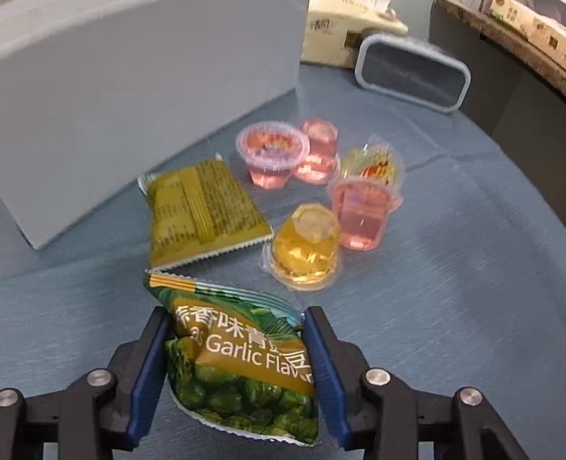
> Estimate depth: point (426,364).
16.0 cm
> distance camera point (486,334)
17.6 cm
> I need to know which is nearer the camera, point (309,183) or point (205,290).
Point (205,290)
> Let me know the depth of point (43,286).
14.8 cm
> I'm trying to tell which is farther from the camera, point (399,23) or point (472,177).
Point (399,23)
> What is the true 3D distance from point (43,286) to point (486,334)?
27.4 cm
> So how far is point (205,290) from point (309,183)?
13.6 cm
